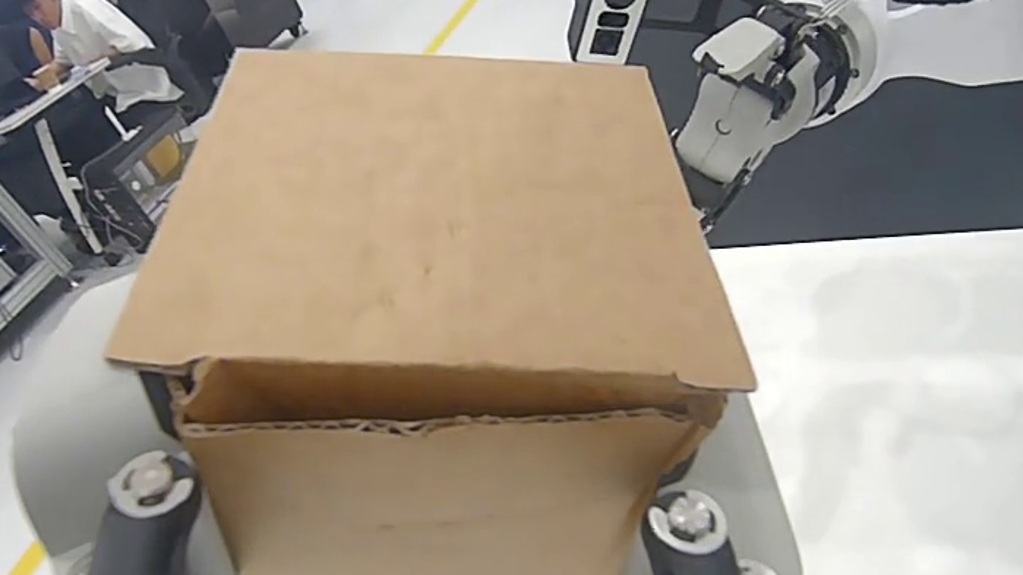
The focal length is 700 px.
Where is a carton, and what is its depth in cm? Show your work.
Position in the image: (433, 321)
Opposite edges: (113, 328), (741, 337)
Span in the image = sqrt((741 - 113)**2 + (337 - 328)**2) = 628 px
Actual span ~ 8.5 cm
Distance = focal length * actual span / span in the image = 700 * 8.5 / 628 = 9.5 cm
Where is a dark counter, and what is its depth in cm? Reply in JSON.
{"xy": [953, 151], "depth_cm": 106.7}
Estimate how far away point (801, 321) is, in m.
0.604
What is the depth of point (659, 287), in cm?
10.1
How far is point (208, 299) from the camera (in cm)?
9.6
